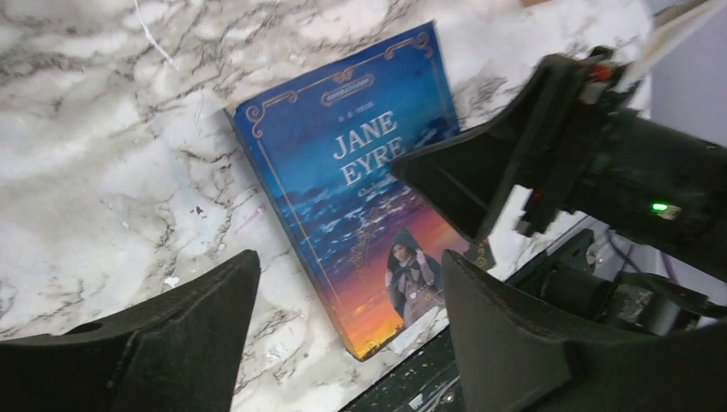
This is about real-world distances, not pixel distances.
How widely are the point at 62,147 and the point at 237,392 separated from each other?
0.191 m

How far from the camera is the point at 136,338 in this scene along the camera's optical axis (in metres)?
0.068

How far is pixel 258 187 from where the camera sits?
0.244 m

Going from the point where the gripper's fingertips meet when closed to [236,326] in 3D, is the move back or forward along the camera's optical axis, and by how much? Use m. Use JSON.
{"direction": "back", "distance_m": 0.030}

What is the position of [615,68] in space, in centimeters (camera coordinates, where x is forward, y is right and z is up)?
(16.8, 11.4, 6.5)

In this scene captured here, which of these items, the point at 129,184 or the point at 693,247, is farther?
the point at 129,184

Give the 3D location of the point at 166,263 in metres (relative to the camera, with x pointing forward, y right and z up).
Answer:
(0.223, -0.121, -0.032)

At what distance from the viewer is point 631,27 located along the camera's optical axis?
0.453m

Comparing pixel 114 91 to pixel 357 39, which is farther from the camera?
pixel 357 39

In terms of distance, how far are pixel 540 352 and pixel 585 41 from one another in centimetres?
45.5

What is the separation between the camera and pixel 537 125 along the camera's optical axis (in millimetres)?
172

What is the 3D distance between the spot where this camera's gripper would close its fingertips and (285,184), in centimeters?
9.5

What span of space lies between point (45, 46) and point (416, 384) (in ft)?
1.233

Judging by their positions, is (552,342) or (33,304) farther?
(33,304)

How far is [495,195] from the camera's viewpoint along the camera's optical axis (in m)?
0.196

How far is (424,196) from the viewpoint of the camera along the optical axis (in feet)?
0.770

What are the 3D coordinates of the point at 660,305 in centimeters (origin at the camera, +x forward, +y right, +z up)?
(33.7, 26.9, -8.8)

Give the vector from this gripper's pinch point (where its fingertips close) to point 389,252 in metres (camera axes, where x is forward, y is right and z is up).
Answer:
(0.130, 0.024, -0.013)

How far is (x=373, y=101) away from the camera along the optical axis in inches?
9.62

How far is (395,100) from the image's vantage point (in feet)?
0.827

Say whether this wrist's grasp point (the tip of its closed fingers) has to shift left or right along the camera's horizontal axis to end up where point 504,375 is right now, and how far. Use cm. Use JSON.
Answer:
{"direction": "right", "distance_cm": 3.8}

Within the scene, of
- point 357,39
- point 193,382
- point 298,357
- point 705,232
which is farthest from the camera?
point 298,357

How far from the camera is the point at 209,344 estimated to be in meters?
0.100

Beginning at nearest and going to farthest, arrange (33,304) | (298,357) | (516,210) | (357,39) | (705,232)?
(705,232) < (33,304) < (357,39) < (298,357) < (516,210)

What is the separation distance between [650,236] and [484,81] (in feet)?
0.671

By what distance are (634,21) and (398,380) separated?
0.509 metres

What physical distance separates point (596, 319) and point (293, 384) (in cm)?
31.2
